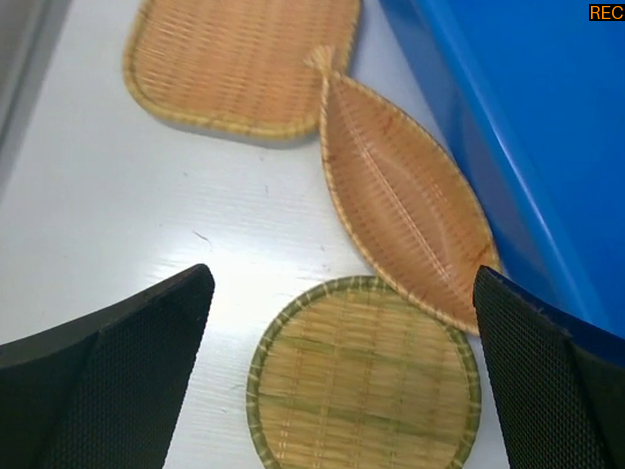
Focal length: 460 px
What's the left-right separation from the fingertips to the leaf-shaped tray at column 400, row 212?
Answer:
Right: 0.040 m.
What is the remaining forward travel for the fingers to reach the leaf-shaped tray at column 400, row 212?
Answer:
0.173 m.
